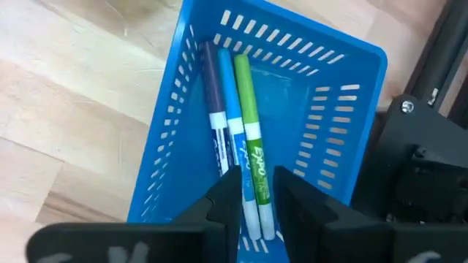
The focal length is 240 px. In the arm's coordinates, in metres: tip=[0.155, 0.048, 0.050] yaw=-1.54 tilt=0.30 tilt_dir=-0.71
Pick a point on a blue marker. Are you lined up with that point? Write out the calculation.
Blue marker: pixel (233, 131)
Going straight down, the gripper lands at: (234, 149)
Offset right in the picture ≈ -0.001 m
Offset up in the picture ≈ 0.012 m
Picture right, in the arm's axes = (cos(yaw), sin(yaw)) = (cos(-1.54), sin(-1.54)) = (0.031, -1.000)
Picture up, in the arm's axes = (-sin(yaw), cos(yaw)) = (1.000, 0.031)
Move = offset right × picture right + offset up × picture up = -0.001 × (0.031, -1.000) + 0.012 × (1.000, 0.031) = (0.012, 0.001) m
Goal = tip + move = (0.155, 0.048) + (0.012, 0.001) = (0.167, 0.049) m
Length of the move = √(0.012² + 0.001²) = 0.012 m
Lined up (within 0.02 m)? 0.012 < 0.02, so yes
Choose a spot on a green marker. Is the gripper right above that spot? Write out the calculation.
Green marker: pixel (251, 125)
Going straight down, the gripper lands at: (234, 149)
Offset right in the picture ≈ 0.012 m
Offset up in the picture ≈ 0.016 m
Picture right, in the arm's axes = (cos(yaw), sin(yaw)) = (cos(-1.54), sin(-1.54)) = (0.031, -1.000)
Picture up, in the arm's axes = (-sin(yaw), cos(yaw)) = (1.000, 0.031)
Move = offset right × picture right + offset up × picture up = 0.012 × (0.031, -1.000) + 0.016 × (1.000, 0.031) = (0.016, -0.012) m
Goal = tip + move = (0.155, 0.048) + (0.016, -0.012) = (0.171, 0.036) m
Length of the move = √(0.016² + (-0.012)²) = 0.02000 m
Lined up (within 0.02 m)? 0.02000 ≥ 0.02, so no
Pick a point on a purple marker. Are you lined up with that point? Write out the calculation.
Purple marker: pixel (214, 109)
Going straight down, the gripper lands at: (234, 149)
Offset right in the picture ≈ -0.013 m
Offset up in the picture ≈ 0.026 m
Picture right, in the arm's axes = (cos(yaw), sin(yaw)) = (cos(-1.54), sin(-1.54)) = (0.031, -1.000)
Picture up, in the arm's axes = (-sin(yaw), cos(yaw)) = (1.000, 0.031)
Move = offset right × picture right + offset up × picture up = -0.013 × (0.031, -1.000) + 0.026 × (1.000, 0.031) = (0.026, 0.014) m
Goal = tip + move = (0.155, 0.048) + (0.026, 0.014) = (0.181, 0.062) m
Length of the move = √(0.026² + 0.014²) = 0.030 m
Lined up (within 0.02 m)? 0.030 ≥ 0.02, so no
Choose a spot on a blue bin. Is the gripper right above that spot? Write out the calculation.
Blue bin: pixel (342, 116)
Going straight down, the gripper lands at: (234, 149)
Offset right in the picture ≈ 0.065 m
Offset up in the picture ≈ 0.023 m
Picture right, in the arm's axes = (cos(yaw), sin(yaw)) = (cos(-1.54), sin(-1.54)) = (0.031, -1.000)
Picture up, in the arm's axes = (-sin(yaw), cos(yaw)) = (1.000, 0.031)
Move = offset right × picture right + offset up × picture up = 0.065 × (0.031, -1.000) + 0.023 × (1.000, 0.031) = (0.025, -0.064) m
Goal = tip + move = (0.155, 0.048) + (0.025, -0.064) = (0.180, -0.016) m
Length of the move = √(0.025² + (-0.064)²) = 0.069 m
Lined up (within 0.02 m)? 0.069 ≥ 0.02, so no
